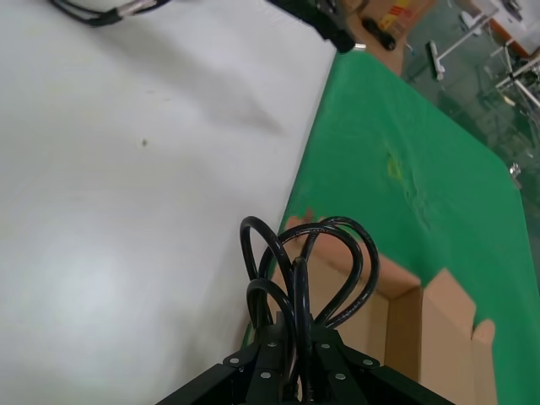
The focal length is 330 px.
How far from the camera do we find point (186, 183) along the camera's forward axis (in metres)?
0.390

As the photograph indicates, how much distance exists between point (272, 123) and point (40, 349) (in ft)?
1.271

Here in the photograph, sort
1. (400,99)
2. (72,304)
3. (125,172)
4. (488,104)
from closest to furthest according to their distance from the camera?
1. (72,304)
2. (125,172)
3. (400,99)
4. (488,104)

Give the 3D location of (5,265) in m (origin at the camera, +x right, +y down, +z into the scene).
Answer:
(-0.225, 0.052, 0.276)

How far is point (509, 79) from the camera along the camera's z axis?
3.844 meters

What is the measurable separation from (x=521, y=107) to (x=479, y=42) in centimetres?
95.6

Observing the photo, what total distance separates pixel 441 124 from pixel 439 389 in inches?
23.03

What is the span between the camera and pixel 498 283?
618mm

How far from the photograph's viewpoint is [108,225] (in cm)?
32.9

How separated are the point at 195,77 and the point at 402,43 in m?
1.551

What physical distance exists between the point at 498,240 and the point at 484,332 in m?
0.242

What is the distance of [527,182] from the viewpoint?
302.9cm

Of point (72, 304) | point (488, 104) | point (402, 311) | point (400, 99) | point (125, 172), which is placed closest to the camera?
point (72, 304)

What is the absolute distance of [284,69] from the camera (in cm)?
57.1

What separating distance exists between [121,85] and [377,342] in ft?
1.498

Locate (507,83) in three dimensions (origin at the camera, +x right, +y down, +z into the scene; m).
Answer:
(2.779, -1.432, 3.852)

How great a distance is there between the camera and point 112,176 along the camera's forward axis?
0.351m

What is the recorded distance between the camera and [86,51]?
0.400 meters

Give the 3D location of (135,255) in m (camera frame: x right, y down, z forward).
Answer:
(-0.137, 0.051, 0.330)

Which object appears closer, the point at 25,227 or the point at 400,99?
the point at 25,227

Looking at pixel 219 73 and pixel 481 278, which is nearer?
pixel 219 73

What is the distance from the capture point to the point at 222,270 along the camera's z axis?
36.7cm

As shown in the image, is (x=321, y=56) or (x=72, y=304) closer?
(x=72, y=304)
